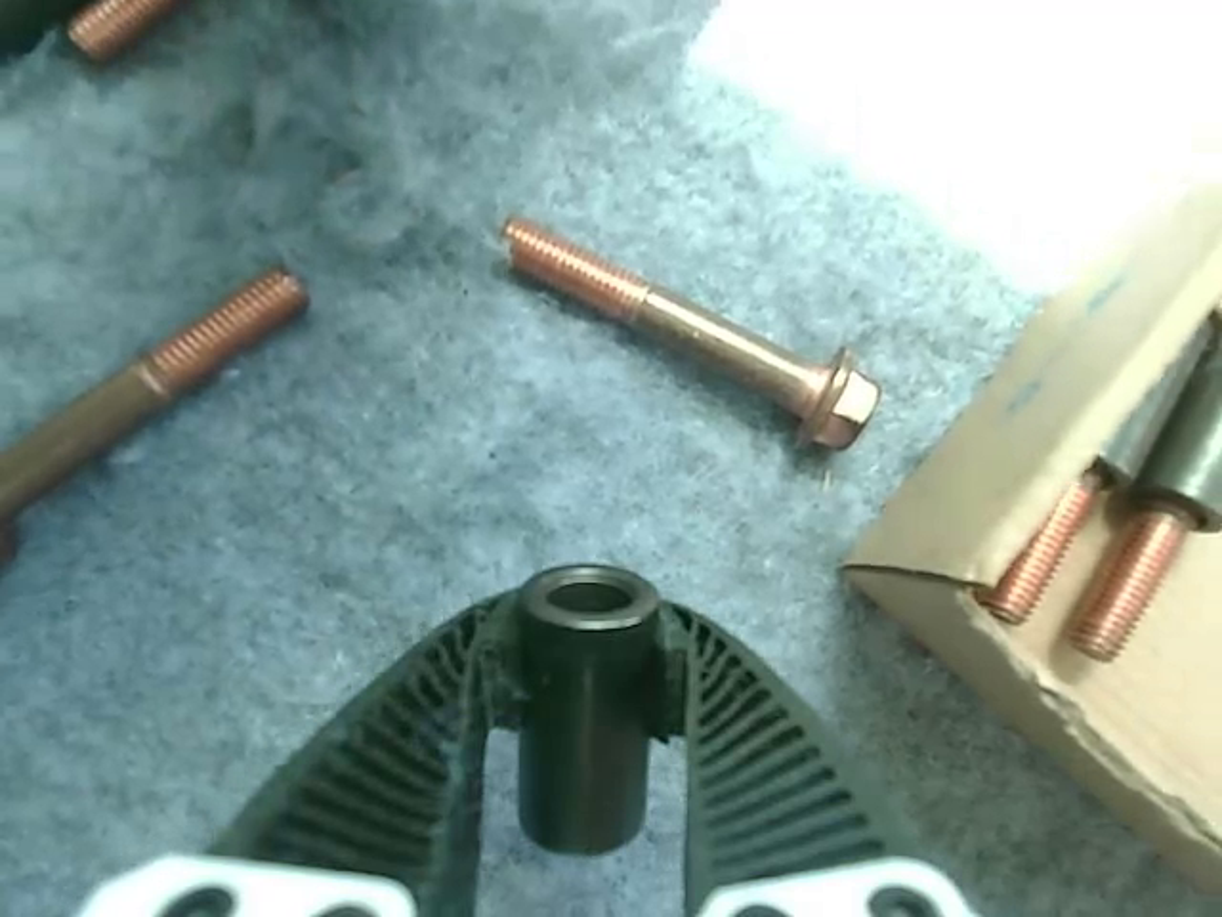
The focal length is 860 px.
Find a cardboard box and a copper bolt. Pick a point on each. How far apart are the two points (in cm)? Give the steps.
Cardboard box: pixel (1104, 744), depth ≈ 11.7 cm
Copper bolt: pixel (833, 400), depth ≈ 15.2 cm
Difference across the image ≈ 5.6 cm
Depth difference = 15.2 − 11.7 = 3.5 cm
Total distance = √(difference across the image² + depth difference²) = √(5.6² + 3.5²) = 6.6 cm
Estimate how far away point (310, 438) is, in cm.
15.5
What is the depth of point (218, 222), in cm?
15.7
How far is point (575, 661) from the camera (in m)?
0.113
